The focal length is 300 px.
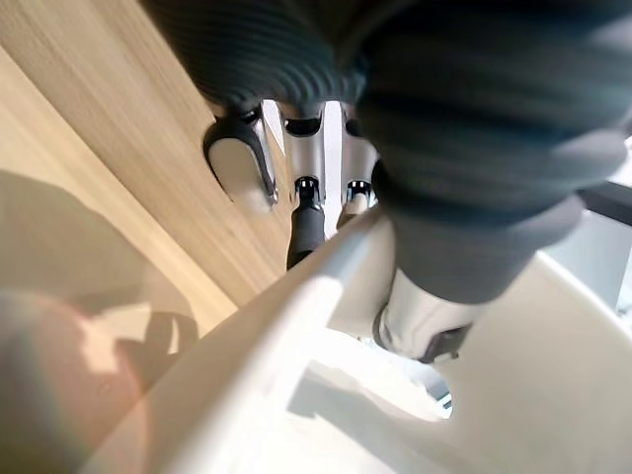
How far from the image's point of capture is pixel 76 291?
0.11 m

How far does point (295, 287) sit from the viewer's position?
0.203 ft

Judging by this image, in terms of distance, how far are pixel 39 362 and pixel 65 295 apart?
2.3 cm

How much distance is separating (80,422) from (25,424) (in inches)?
0.65

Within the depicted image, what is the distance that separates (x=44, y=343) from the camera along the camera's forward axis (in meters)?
0.10

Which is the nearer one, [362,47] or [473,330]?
[362,47]

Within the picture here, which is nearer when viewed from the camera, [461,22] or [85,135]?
[461,22]

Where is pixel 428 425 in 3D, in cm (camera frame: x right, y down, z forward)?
(4.6, 8.0, 13.3)

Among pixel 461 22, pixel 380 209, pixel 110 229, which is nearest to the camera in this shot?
pixel 461 22

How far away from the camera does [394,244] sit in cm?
6.7

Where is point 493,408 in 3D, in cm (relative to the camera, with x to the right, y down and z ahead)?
(6.3, 6.1, 11.2)

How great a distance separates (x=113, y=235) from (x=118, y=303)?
30 mm

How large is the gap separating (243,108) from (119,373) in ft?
0.37

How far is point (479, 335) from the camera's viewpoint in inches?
3.88

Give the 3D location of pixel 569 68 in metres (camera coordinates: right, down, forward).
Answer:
(0.033, -0.024, 0.040)

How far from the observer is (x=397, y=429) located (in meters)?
0.13

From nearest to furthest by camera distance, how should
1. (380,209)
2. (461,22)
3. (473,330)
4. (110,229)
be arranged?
(461,22), (380,209), (473,330), (110,229)

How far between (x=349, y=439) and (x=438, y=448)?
0.04 metres

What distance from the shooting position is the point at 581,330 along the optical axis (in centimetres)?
8.3

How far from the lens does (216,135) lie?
92mm

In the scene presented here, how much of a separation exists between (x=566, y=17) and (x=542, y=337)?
8.2 centimetres

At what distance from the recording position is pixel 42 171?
0.355ft

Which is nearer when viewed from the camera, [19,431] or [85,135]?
[19,431]
